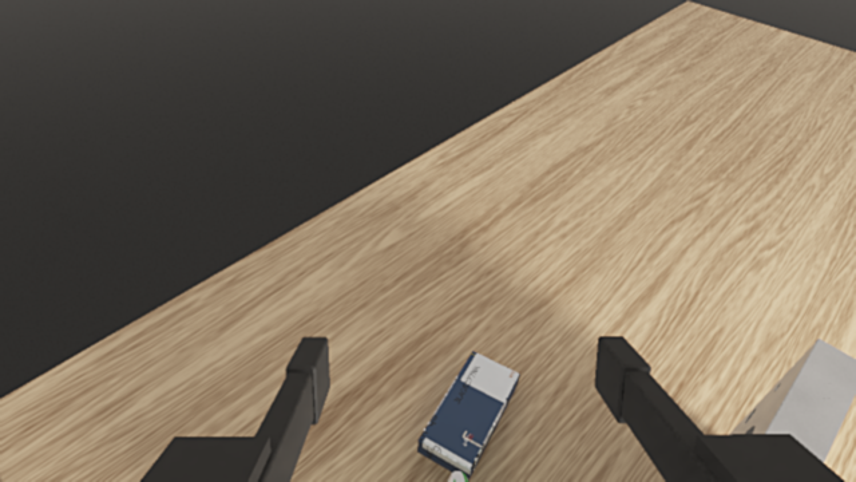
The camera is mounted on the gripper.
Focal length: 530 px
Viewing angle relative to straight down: 45°
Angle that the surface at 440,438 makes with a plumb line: 90°
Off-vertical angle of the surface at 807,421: 90°
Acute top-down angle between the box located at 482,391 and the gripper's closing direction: 60°
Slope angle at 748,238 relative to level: 0°
